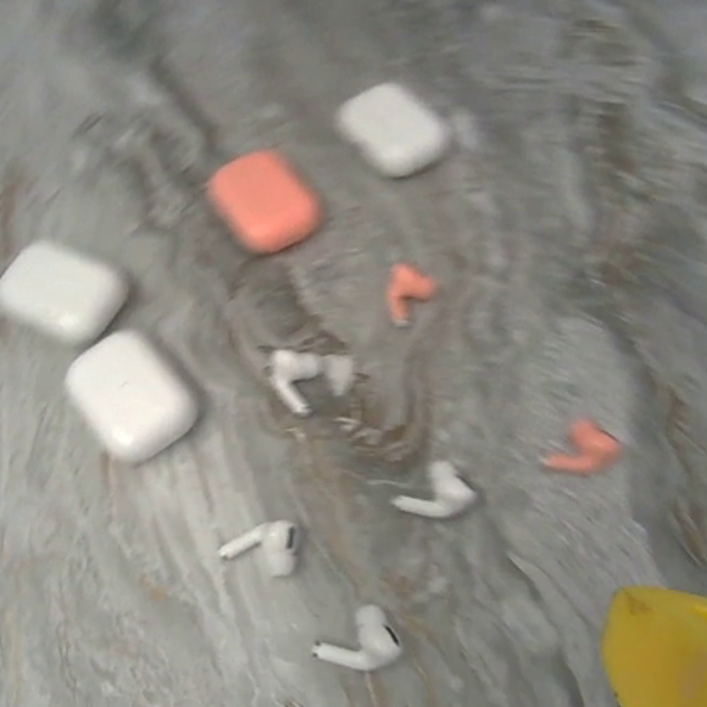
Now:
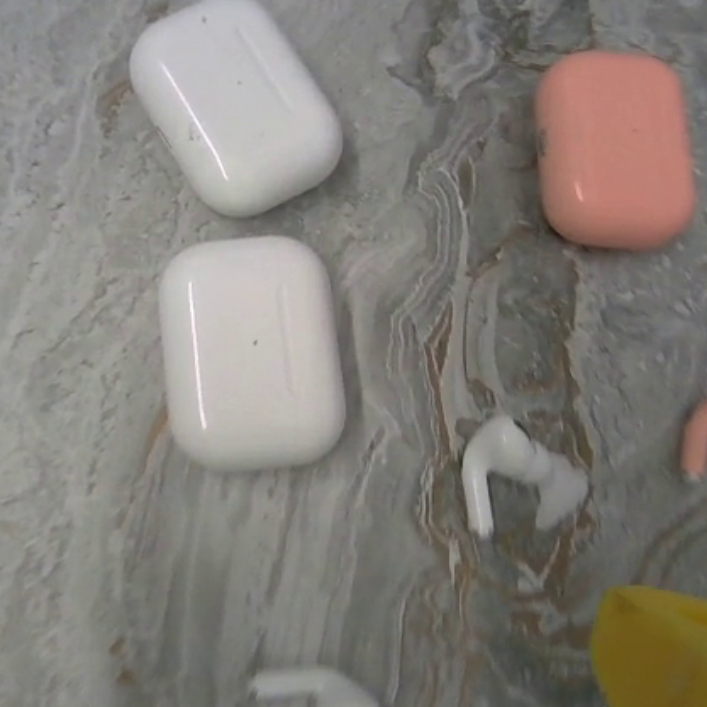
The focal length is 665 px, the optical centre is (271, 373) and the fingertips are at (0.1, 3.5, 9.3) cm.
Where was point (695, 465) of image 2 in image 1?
[398, 315]
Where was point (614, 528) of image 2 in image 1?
[380, 371]
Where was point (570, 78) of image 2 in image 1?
[219, 183]
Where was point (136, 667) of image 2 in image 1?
[158, 585]
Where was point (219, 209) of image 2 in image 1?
[80, 341]
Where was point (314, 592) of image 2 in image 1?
[233, 494]
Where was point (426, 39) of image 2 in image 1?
[143, 209]
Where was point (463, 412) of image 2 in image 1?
[264, 364]
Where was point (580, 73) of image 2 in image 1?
[223, 178]
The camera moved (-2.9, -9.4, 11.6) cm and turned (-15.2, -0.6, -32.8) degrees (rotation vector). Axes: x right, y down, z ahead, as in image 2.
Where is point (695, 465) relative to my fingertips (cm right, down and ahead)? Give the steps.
Match in image 1: (398, 315)
Lens distortion: small
Corrected for the turn = (398, 315) rotated by (15.2, 0.6, 32.8) degrees = (473, 225)
Disparity in y = 225 - 465 = -240 px
Pixels from centre = 225 - 373 = -148 px
Depth = (focal length * move down - pixels from centre * move ahead) / disparity = (665 * (-9.4) - (-148) * 11.6) / (-240) = (-6251 - (-1716.8)) / (-240) = -4534.2 / (-240) = 18.9 cm
Right of the camera ≈ 12.2 cm
Down from the camera ≈ 2.6 cm
From the fingertips = (right, down, depth) - fingertips = (12.2, 2.6, 18.9) - (0.1, 3.5, 9.3) = (12.1, -0.9, 9.6) cm
If I closed now, would that point be between the fingertips? no
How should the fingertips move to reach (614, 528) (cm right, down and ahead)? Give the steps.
Match in image 1: (380, 371)
Lens distortion: small
Corrected for the turn = (380, 371) rotated by (15.2, 0.6, 32.8) degrees = (423, 264)
Disparity in y = 264 - 528 = -264 px
Pixels from centre = 264 - 373 = -109 px
Depth = (focal length * move down - pixels from centre * move ahead) / disparity = (665 * (-9.4) - (-109) * 11.6) / (-264) = (-6251 - (-1264.4)) / (-264) = -4986.6 / (-264) = 18.9 cm
Right of the camera ≈ 9.9 cm
Down from the camera ≈ 4.4 cm
From the fingertips = (right, down, depth) - fingertips = (9.9, 4.4, 18.9) - (0.1, 3.5, 9.3) = (9.8, 0.9, 9.6) cm
If I closed now, would that point be between the fingertips? no
